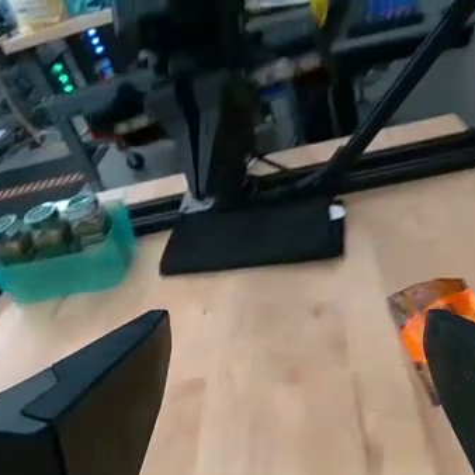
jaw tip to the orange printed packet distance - 37 cm.
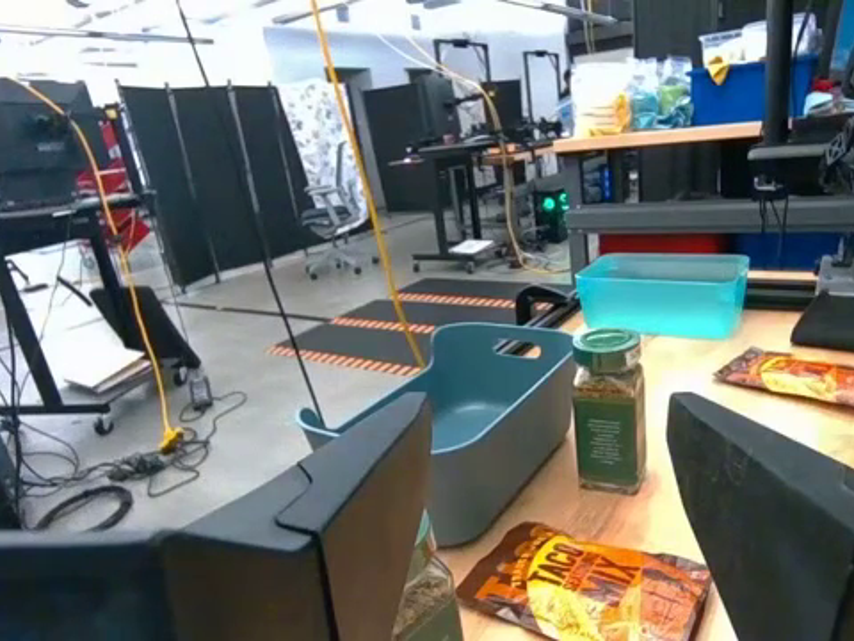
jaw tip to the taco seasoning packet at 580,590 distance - 23 cm.
